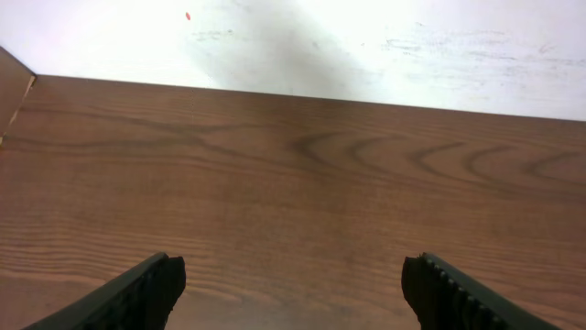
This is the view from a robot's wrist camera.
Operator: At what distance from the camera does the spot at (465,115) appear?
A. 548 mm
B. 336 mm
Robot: A
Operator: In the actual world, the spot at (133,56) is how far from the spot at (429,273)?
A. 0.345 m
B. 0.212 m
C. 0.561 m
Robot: C
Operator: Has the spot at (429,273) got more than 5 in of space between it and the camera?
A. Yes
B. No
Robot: B
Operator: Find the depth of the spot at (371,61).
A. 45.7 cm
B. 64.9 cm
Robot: A
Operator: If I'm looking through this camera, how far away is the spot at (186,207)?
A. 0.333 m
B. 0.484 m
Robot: B
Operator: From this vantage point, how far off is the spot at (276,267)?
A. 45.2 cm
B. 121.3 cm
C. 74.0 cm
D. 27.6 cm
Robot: A
